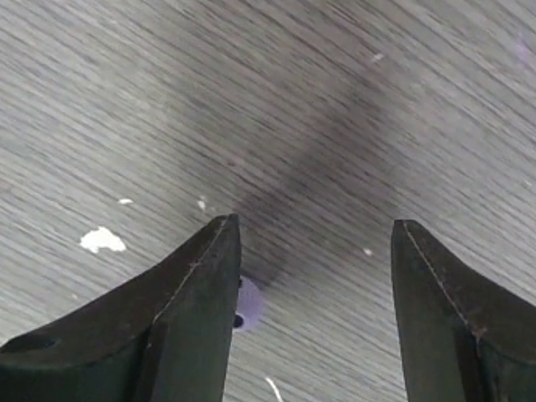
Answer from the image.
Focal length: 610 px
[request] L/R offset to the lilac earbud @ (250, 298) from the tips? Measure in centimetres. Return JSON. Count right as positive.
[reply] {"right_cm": -1.7}
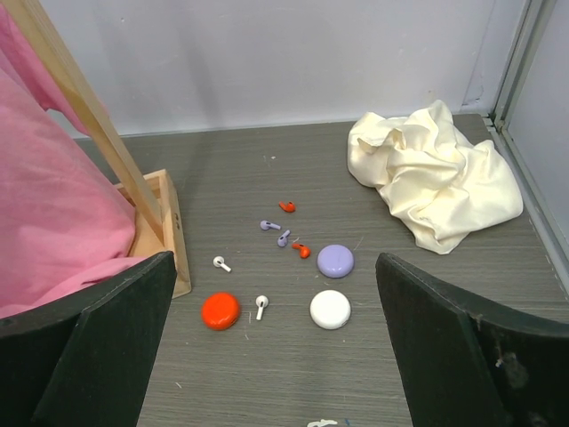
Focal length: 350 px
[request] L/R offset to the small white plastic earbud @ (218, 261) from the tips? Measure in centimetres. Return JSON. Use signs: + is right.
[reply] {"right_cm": -8.8}
